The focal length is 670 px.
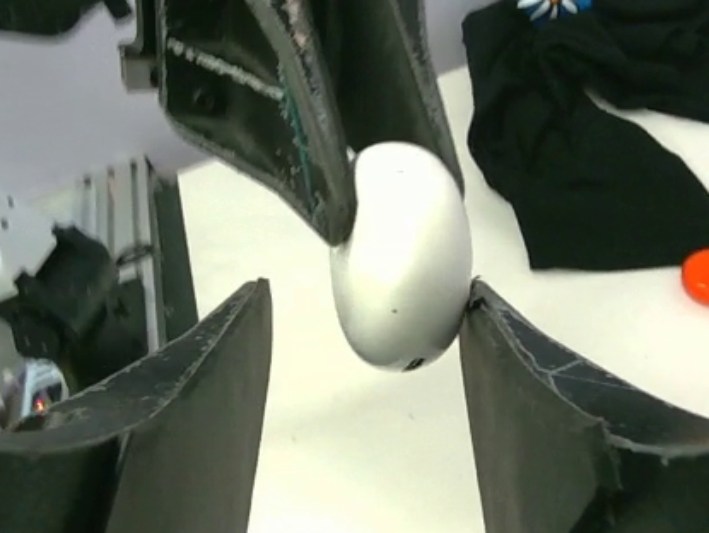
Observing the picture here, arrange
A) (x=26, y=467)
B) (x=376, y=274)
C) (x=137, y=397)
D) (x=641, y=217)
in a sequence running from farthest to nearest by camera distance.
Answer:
(x=641, y=217), (x=376, y=274), (x=137, y=397), (x=26, y=467)

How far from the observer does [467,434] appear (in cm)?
48.7

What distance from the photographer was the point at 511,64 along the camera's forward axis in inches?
26.34

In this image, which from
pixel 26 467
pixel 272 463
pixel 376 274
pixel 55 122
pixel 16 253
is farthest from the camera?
pixel 55 122

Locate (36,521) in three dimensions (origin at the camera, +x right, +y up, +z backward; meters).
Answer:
(-0.024, -0.019, -0.052)

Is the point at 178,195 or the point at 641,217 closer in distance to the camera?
the point at 641,217

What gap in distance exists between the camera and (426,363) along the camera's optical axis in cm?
13.8

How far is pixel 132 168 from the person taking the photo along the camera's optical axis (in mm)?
815

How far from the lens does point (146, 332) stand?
0.629 m

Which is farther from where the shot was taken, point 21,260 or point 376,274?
point 21,260

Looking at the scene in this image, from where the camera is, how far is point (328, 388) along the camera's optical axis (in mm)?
543

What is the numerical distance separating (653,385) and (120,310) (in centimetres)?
45.4

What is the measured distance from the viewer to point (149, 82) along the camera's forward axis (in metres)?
0.189

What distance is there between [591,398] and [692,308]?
482mm

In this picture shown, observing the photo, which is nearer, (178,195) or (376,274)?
(376,274)

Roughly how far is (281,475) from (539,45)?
1.569ft

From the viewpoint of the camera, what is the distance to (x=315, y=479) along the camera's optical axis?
495 mm

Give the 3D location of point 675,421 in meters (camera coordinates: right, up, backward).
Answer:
(0.036, -0.017, -0.074)

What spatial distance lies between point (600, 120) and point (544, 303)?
0.683ft

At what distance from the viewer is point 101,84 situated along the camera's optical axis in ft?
2.455

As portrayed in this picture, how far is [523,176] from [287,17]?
49.9 cm

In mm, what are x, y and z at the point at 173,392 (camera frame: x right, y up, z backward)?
(-23, -16, -87)

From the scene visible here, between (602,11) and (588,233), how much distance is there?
11.93 inches
